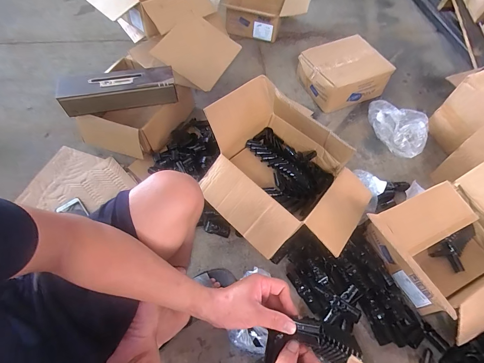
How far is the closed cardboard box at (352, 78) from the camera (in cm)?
118.0
